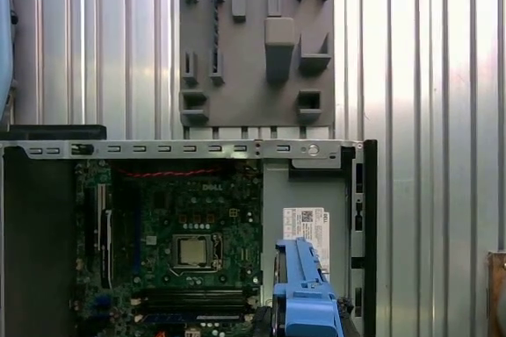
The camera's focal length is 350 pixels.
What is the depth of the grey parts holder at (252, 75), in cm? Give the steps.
Real span ≈ 20.2 cm
Edges: (180, 48), (333, 48)
Apparent span = 333 - 180 = 153 px
Distance = focal length × real span / apparent span = 350 × 20.2 / 153 = 46.2 cm
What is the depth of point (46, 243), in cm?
38.4
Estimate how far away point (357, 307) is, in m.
0.311
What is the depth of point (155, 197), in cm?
45.5
